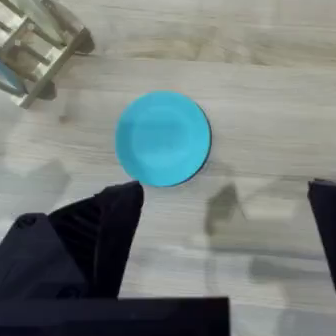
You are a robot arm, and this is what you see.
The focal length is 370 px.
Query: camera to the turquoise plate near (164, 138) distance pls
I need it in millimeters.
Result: 441 millimeters
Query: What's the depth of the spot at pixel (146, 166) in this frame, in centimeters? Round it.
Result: 44 centimeters
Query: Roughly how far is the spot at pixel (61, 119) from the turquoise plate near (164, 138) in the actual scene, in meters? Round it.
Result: 0.13 meters
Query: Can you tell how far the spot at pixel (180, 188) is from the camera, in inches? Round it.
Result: 17 inches
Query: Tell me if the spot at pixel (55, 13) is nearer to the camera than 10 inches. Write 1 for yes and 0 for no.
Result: 0
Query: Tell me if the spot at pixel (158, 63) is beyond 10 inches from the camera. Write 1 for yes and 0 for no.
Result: 1
